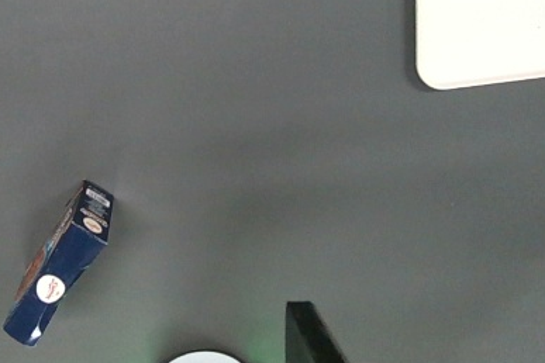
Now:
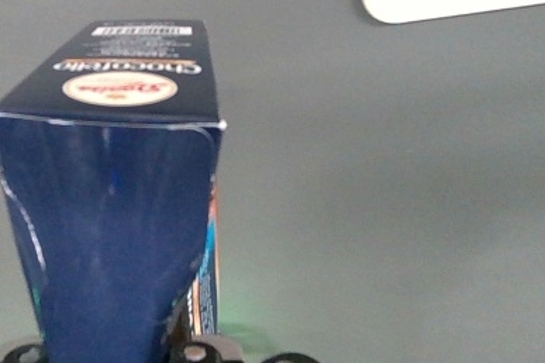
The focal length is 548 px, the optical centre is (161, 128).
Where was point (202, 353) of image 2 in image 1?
on the gripper
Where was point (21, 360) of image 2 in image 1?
on the gripper
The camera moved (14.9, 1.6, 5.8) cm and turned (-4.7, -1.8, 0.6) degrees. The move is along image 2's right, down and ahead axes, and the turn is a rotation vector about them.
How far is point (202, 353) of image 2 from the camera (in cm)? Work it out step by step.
Same point in image 1: it moves with the camera, so can't triangulate
Estimated depth ≈ 11.7 cm
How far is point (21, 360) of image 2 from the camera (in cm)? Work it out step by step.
Same point in image 1: it moves with the camera, so can't triangulate
Estimated depth ≈ 11.6 cm
